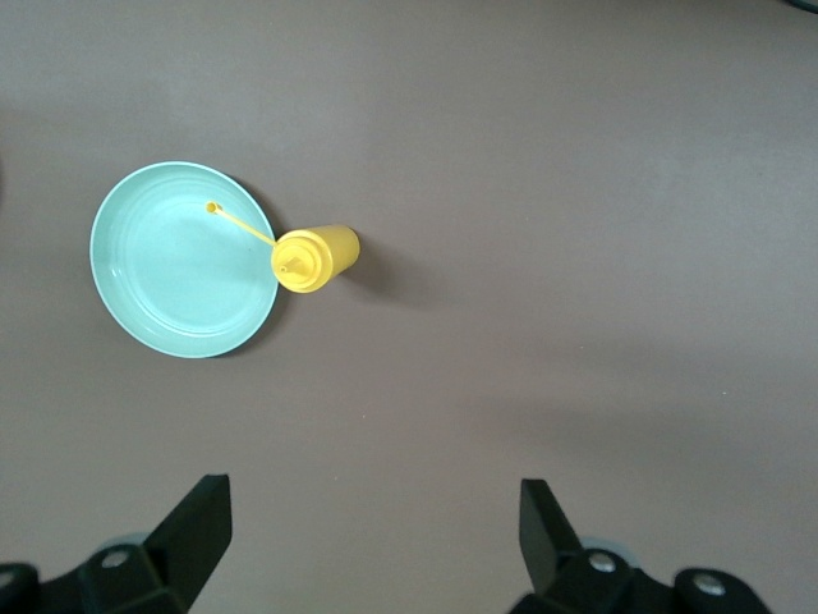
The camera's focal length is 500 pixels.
Aim at the plate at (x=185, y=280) image vertical direction	up
the plate approach depth from the fingertips (inches)	14.4
the plate horizontal side vs hand	left
